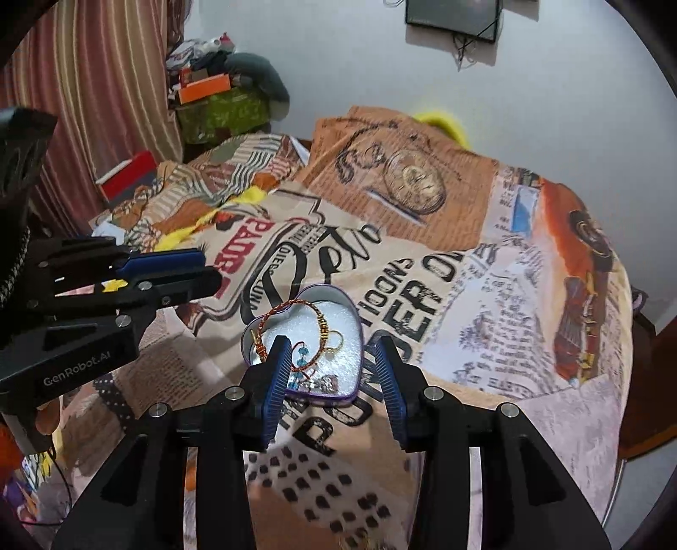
Seen from the camera, of the spot at pixel column 214, row 286 and the spot at pixel column 403, row 232 the further one is the spot at pixel column 403, row 232.
The camera is separated from the spot at pixel column 247, row 397 by 7 cm.
distance from the spot at pixel column 293, row 454 to the spot at pixel column 286, row 86 is roughly 170 cm
